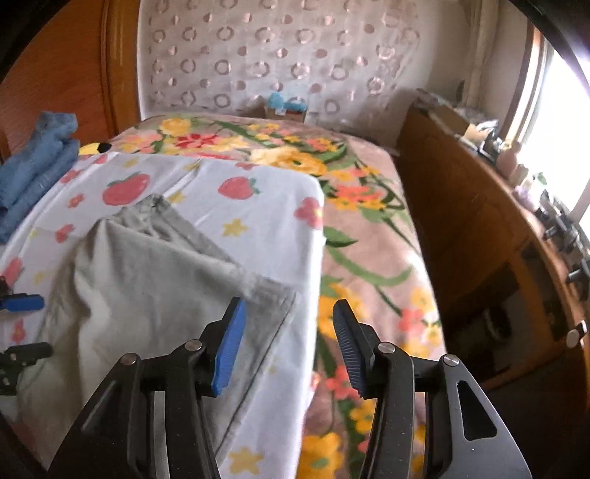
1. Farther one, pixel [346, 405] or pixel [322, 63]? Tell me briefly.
Probably pixel [322, 63].
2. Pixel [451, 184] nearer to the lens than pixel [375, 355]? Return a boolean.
False
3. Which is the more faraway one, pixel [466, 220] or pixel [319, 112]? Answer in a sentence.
It would be pixel [319, 112].
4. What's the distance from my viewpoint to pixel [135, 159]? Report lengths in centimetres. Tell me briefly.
Around 30.3 cm.
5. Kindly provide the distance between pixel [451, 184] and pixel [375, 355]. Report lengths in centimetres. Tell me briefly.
Straight line: 137.0 cm.
